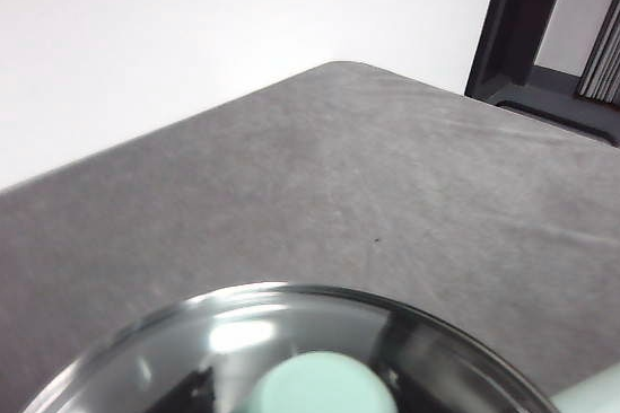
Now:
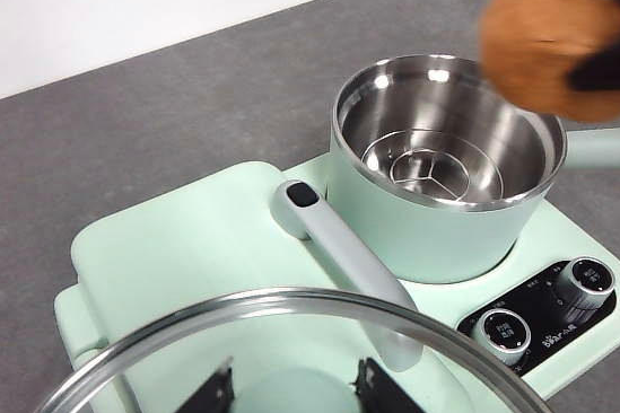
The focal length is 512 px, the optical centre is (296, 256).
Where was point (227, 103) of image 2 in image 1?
out of view
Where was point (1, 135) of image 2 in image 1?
out of view
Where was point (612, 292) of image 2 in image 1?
out of view
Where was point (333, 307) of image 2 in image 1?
moved
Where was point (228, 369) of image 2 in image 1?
on the gripper
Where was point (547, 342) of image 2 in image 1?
out of view
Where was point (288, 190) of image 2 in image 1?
out of view
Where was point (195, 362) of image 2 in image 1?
out of view
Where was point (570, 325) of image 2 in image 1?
out of view
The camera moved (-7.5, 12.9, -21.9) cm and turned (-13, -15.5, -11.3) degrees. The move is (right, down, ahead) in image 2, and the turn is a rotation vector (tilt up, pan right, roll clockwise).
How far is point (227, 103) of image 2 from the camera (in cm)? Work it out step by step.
Match in image 1: out of view, so can't triangulate
Depth ≈ 59.0 cm
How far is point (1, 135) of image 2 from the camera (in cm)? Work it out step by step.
Match in image 1: out of view, so can't triangulate
Depth ≈ 54.9 cm
